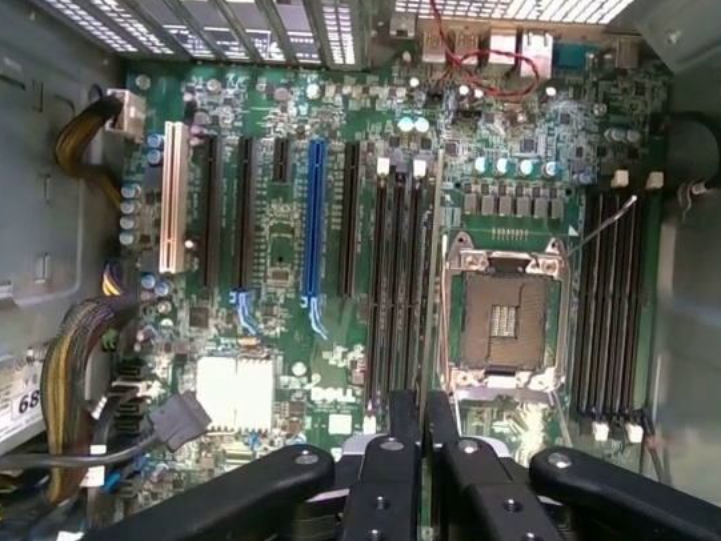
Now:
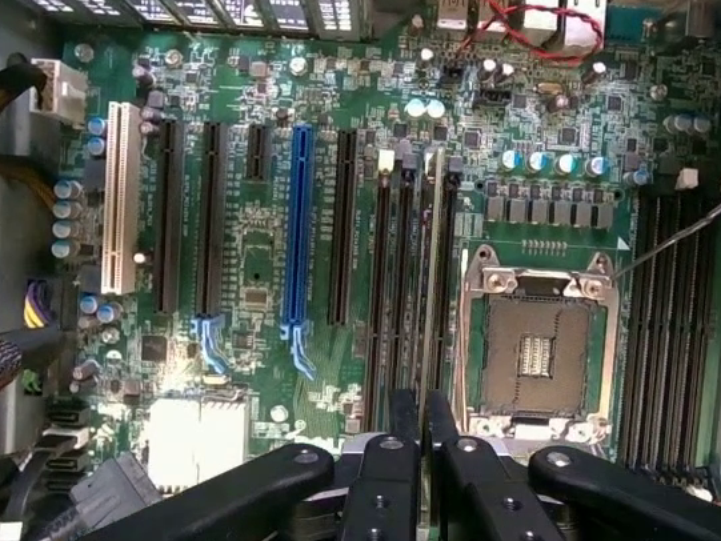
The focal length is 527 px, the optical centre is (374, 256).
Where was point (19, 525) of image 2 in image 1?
[104, 447]
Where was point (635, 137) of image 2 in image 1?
[582, 146]
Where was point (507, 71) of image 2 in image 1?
[478, 94]
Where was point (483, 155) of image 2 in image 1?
[460, 161]
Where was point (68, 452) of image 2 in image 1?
[133, 399]
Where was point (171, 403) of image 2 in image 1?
[213, 360]
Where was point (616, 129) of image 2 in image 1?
[566, 139]
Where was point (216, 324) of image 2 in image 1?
[249, 297]
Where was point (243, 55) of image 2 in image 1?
[269, 83]
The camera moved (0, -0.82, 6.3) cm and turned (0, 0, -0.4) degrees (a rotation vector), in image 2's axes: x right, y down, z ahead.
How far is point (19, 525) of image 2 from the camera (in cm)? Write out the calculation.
Same point in image 1: (104, 447)
Lens distortion: small
With the camera's turn undone = (104, 447) rotated by (0, 0, 0.4) degrees = (103, 445)
Disparity in x = 103 - 19 = 84 px
Pixels from centre = 103 - 374 = -271 px
Depth = (focal length · move right - pixels from centre · move ahead) / disparity = (527 · 0 - (-271) · 6.3) / 84 = (0 - (-1707.3)) / 84 = 1707.3 / 84 = 20.3 cm
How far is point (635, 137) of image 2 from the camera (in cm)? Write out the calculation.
Same point in image 1: (582, 146)
Lens distortion: small
With the camera's turn undone = (582, 146) rotated by (0, 0, 0.4) degrees = (583, 147)
Disparity in x = 583 - 635 = -52 px
Pixels from centre = 583 - 374 = 209 px
Depth = (focal length · move right - pixels from centre · move ahead) / disparity = (527 · 0 - 209 · 6.3) / (-52) = (0 - 1316.7) / (-52) = -1316.7 / (-52) = 25.3 cm
